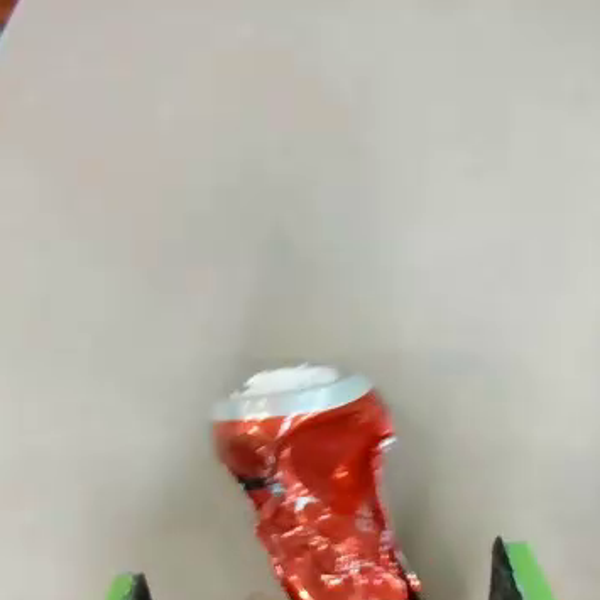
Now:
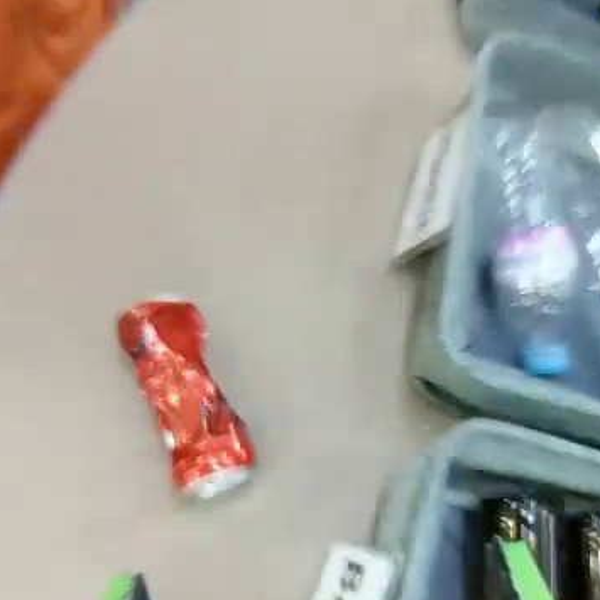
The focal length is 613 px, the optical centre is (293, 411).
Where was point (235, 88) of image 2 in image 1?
out of view
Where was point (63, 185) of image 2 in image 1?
[102, 49]
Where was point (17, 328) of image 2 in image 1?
[26, 350]
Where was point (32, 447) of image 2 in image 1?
[70, 563]
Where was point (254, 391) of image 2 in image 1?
[454, 517]
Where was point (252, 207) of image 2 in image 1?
[488, 133]
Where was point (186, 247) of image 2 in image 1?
[353, 208]
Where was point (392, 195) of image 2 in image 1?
out of view
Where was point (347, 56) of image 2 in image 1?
out of view
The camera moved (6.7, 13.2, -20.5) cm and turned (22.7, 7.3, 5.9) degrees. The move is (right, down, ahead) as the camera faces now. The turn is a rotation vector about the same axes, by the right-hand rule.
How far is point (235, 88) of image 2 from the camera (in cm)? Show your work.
Same point in image 1: out of view, so can't triangulate
Depth by eye ≈ 47.0 cm
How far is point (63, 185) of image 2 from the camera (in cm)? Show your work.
Same point in image 1: (102, 49)
Lens distortion: too large to triangulate
Depth by eye ≈ 43.5 cm
